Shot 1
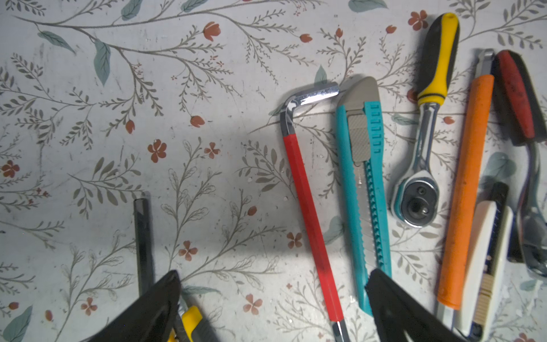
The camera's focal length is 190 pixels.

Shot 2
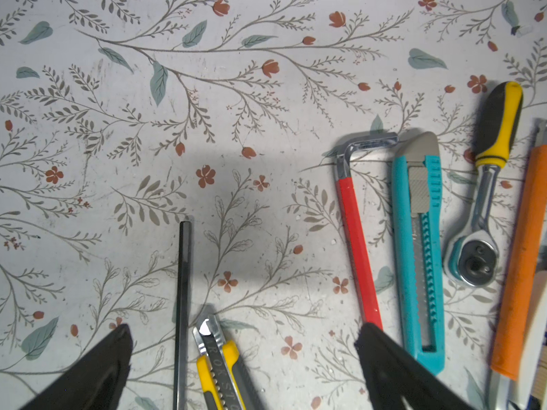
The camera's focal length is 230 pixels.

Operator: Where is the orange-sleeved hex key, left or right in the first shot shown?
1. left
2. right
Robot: 2.
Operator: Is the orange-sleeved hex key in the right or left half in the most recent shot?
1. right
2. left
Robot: 1.
